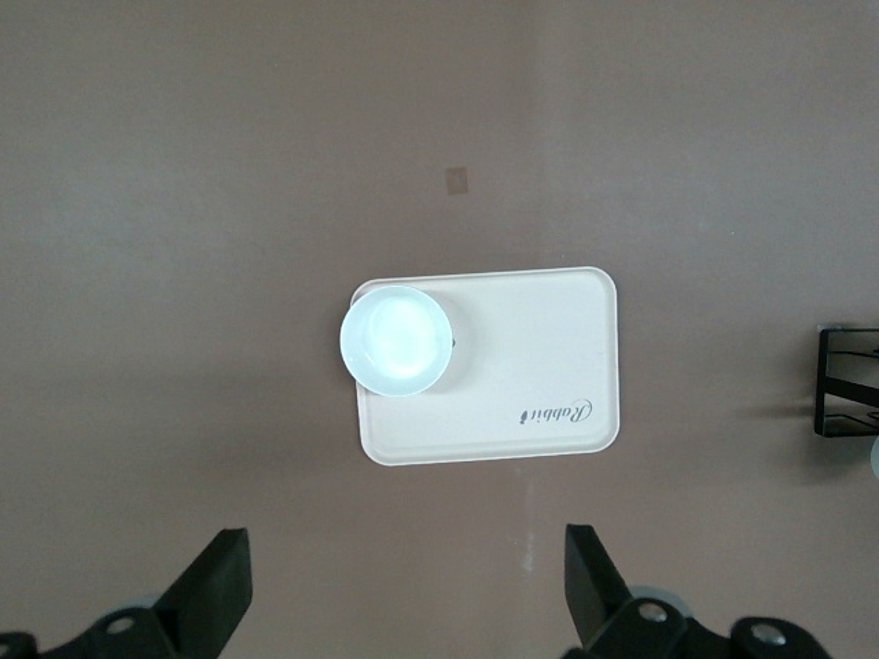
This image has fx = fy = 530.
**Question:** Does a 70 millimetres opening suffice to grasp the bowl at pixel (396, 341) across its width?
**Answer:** no

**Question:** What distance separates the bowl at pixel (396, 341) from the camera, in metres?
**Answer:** That's 0.60 metres.

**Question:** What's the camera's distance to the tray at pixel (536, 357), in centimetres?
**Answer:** It's roughly 63 centimetres from the lens.

